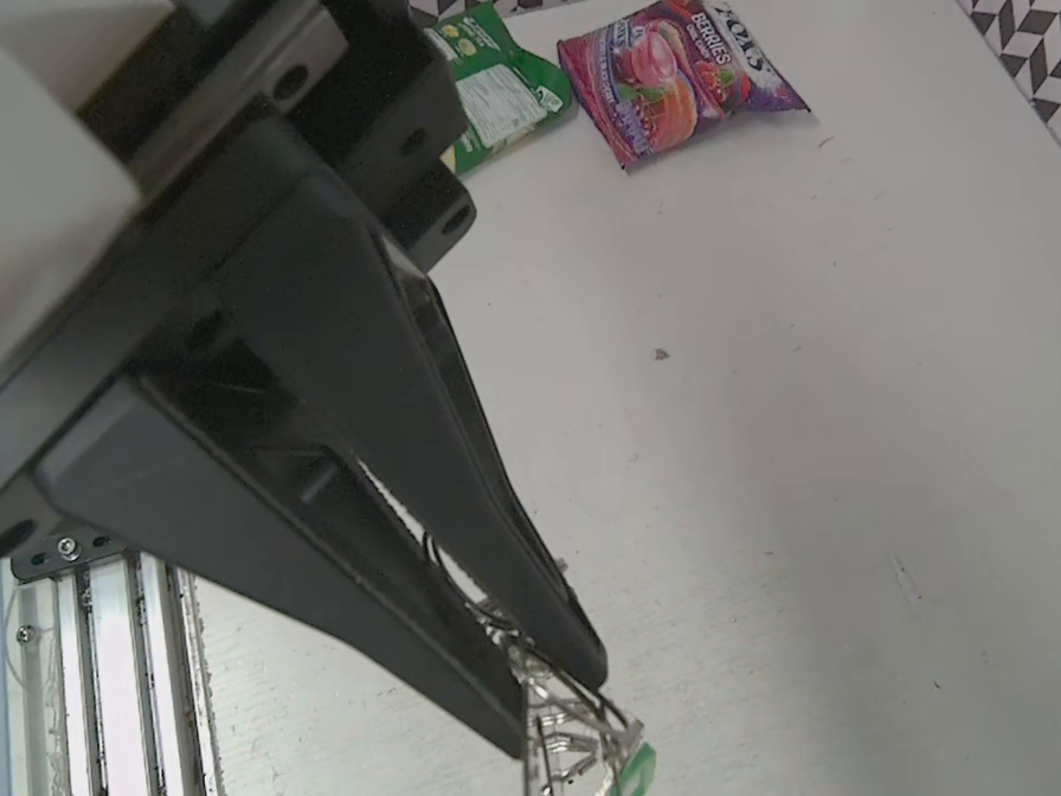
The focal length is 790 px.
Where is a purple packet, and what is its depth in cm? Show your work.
Pixel: (667, 69)
Endpoints: (583, 105), (757, 47)
Size in the image = √((757 − 583)² + (105 − 47)²) = 183 px
Physical size ≈ 15.3 cm
Depth = focal length × physical size / size in the image = 790 × 15.3 / 183 = 66.0 cm
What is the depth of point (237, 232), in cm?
10.1
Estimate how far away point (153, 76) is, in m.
0.105
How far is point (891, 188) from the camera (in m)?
0.606
